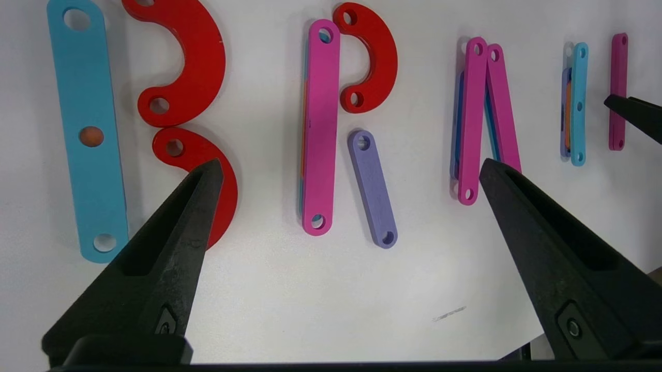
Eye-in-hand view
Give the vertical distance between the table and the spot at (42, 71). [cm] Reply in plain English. Its height is 0 cm.
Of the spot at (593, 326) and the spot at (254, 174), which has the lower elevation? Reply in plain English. The spot at (254, 174) is lower.
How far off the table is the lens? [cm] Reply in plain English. The camera is at 20 cm.
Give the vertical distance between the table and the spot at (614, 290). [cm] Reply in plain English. Its height is 16 cm.
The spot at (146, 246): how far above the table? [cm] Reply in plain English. Its height is 11 cm.
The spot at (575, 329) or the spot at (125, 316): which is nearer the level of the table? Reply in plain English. It's the spot at (125, 316).
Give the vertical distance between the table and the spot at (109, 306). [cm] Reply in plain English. It's 12 cm up.
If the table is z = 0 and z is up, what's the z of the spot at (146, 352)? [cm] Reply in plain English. It's 13 cm up.
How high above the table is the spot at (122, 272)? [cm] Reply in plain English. It's 11 cm up.
